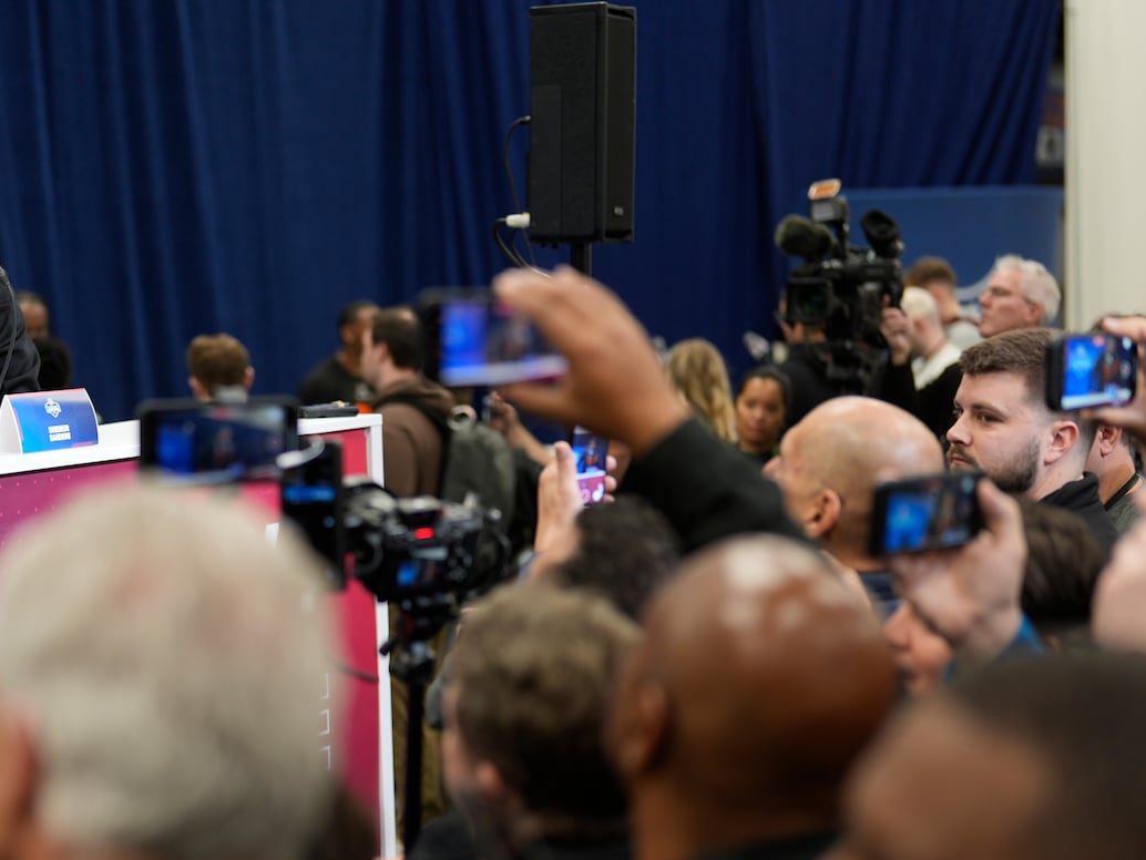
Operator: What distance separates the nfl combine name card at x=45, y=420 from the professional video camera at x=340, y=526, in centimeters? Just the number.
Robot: 121
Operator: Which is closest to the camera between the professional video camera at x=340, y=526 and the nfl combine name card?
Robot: professional video camera
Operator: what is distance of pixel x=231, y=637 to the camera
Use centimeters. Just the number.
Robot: 211
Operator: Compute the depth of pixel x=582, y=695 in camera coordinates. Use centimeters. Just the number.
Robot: 249
